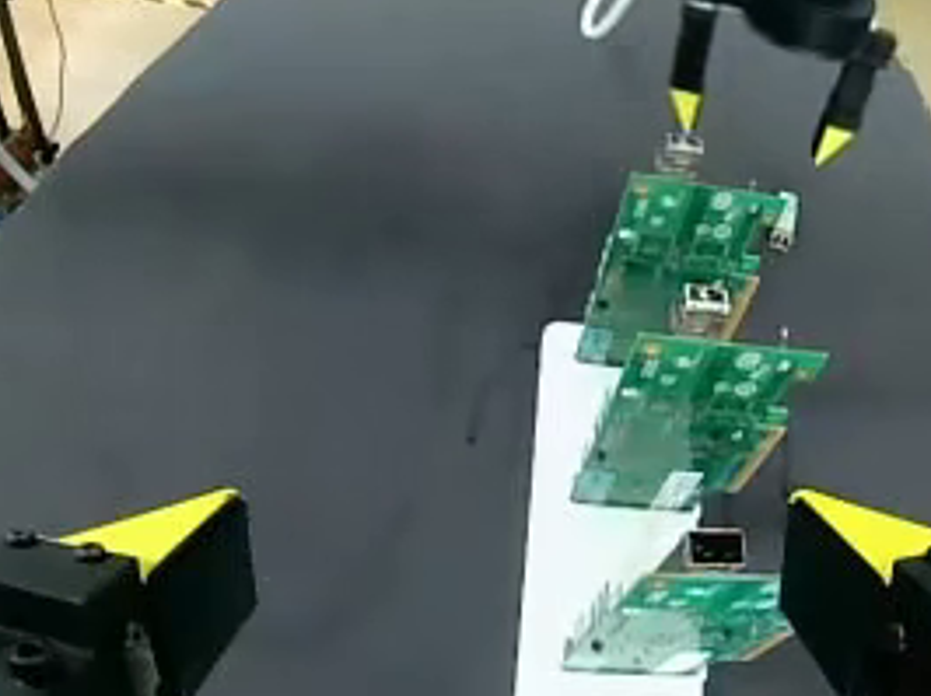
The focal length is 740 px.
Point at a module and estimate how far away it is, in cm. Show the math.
Pixel: (666, 253)
Edges: (599, 264), (754, 289)
Size in the image = sqrt((754 - 599)^2 + (289 - 264)^2) = 157 px
Physical size: about 6.9 cm
Depth = focal length * physical size / size in the image = 740 * 6.9 / 157 = 32.5 cm
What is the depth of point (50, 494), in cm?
28.3
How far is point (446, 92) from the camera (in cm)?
54.8
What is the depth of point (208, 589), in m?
0.094
